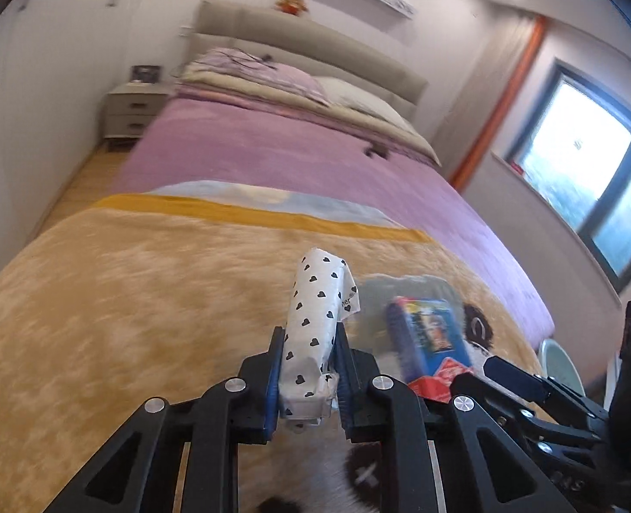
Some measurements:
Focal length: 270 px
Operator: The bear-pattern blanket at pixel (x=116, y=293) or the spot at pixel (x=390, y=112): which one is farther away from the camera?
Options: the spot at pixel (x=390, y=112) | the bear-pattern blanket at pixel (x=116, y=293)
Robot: the spot at pixel (x=390, y=112)
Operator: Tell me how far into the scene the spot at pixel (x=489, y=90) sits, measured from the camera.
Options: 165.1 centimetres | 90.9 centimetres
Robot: 165.1 centimetres
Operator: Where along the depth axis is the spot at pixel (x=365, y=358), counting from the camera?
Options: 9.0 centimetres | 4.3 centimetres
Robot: 9.0 centimetres
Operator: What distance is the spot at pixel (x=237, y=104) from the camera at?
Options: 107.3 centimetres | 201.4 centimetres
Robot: 107.3 centimetres
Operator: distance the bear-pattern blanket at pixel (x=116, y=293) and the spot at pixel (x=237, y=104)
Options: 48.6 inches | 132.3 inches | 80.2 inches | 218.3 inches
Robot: 48.6 inches
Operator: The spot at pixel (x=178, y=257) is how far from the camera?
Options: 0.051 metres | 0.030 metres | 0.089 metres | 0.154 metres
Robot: 0.154 metres
